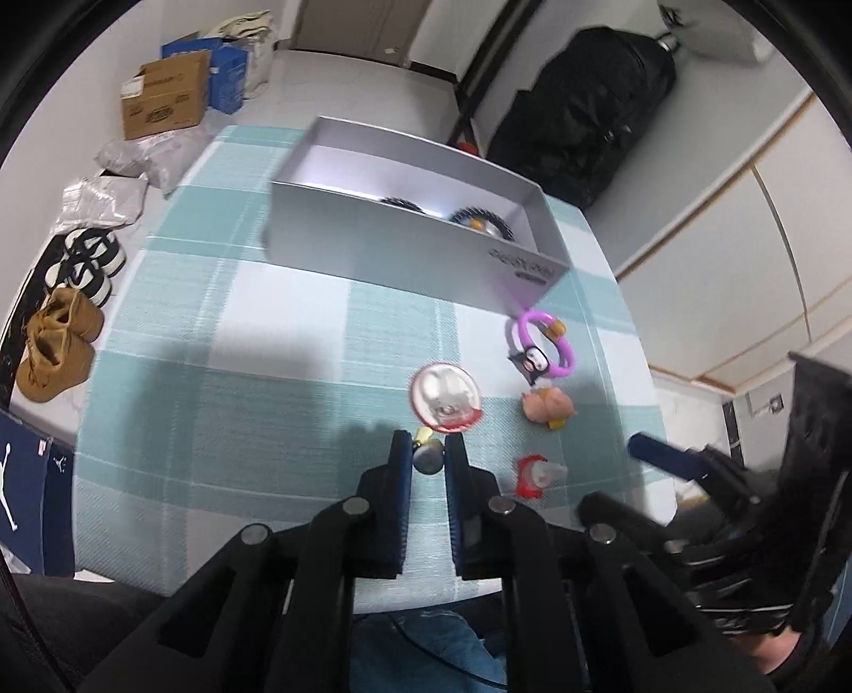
In the frame, the checked cloth at [240, 331] relative to the red charm at [535, 476] is on the left.
The horizontal direction the white box at [405, 235] must move in the image to reach the red charm at [535, 476] is right.
the on-screen vertical direction for getting the checked cloth at [240, 331] to the red charm at [535, 476] is down
In image terms, the vertical direction the peach charm at [547, 405] must move to reach the white box at [405, 235] is up.
Taking the peach charm at [547, 405] as reference, the checked cloth at [240, 331] appears on the left side in the photo.
Taking the checked cloth at [240, 331] as reference, the round charm at [445, 397] appears on the right side in the photo.
the on-screen vertical direction for getting the round charm at [445, 397] to the white box at [405, 235] is up
